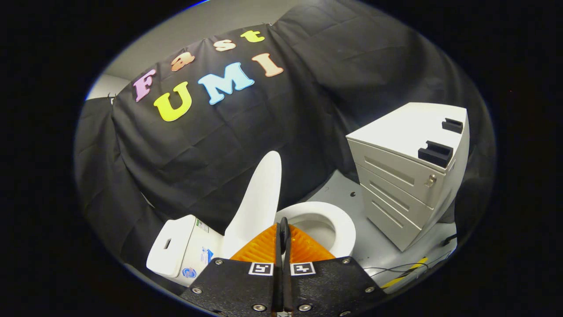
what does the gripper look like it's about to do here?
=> Probably something with the toilet, like closing its lid
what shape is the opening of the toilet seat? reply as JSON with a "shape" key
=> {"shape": "oval"}
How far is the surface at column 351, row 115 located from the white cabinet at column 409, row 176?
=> About 0.823 metres.
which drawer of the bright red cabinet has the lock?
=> The cabinet is white, not red; the lock is near the top
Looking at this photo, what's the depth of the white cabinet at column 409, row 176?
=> 0.252 metres or so.
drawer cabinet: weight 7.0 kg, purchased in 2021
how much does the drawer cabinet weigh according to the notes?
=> 7.0 kg
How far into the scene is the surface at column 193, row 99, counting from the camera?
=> Looks like 0.791 metres.
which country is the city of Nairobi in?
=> Kenya
